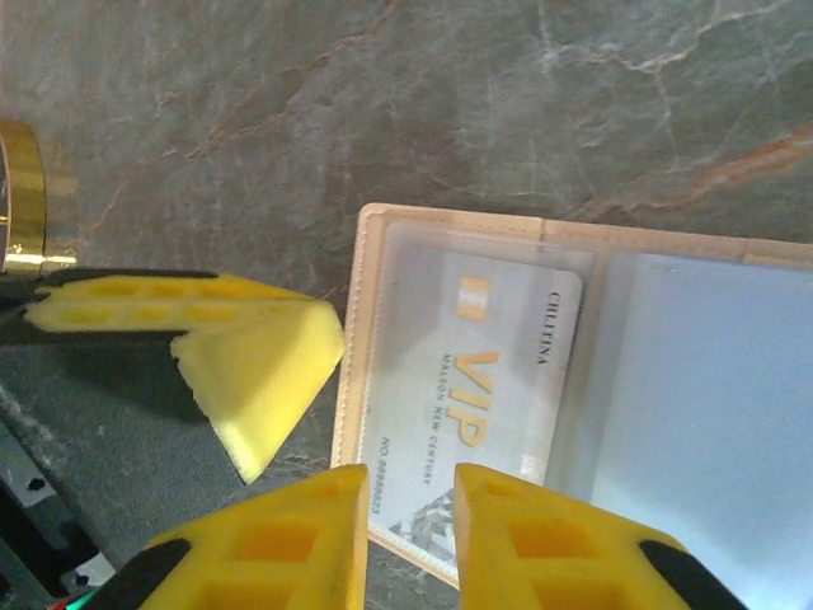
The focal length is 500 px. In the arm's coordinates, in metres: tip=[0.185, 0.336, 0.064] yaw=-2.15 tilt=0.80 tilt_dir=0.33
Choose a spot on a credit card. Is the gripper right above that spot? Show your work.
Credit card: pixel (508, 357)
Where the gripper would land: (518, 439)
Offset right in the image ≈ -0.003 m
Offset up in the image ≈ 0.021 m
Image right, in the arm's axes = (cos(yaw), sin(yaw)) = (cos(-2.15), sin(-2.15)) = (-0.547, -0.837)
Image up, in the arm's axes = (-sin(yaw), cos(yaw)) = (0.837, -0.547)
Move = offset right · image right + offset up · image up = -0.003 · (-0.547, -0.837) + 0.021 · (0.837, -0.547) = (0.019, -0.009) m
New position = tip + move = (0.185, 0.336) + (0.019, -0.009) = (0.204, 0.327) m
Length of the move = √(0.019² + (-0.009)²) = 0.021 m
Lined up (within 0.02 m)? 0.021 ≥ 0.02, so no
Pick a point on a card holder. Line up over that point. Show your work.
Card holder: pixel (362, 319)
Where the gripper would land: (518, 439)
Offset right in the image ≈ -0.052 m
Offset up in the image ≈ 0.030 m
Image right, in the arm's axes = (cos(yaw), sin(yaw)) = (cos(-2.15), sin(-2.15)) = (-0.547, -0.837)
Image up, in the arm's axes = (-sin(yaw), cos(yaw)) = (0.837, -0.547)
Move = offset right · image right + offset up · image up = -0.052 · (-0.547, -0.837) + 0.030 · (0.837, -0.547) = (0.054, 0.027) m
New position = tip + move = (0.185, 0.336) + (0.054, 0.027) = (0.239, 0.363) m
Length of the move = √(0.054² + 0.027²) = 0.060 m
Already lined up (within 0.02 m)? 0.060 ≥ 0.02, so no
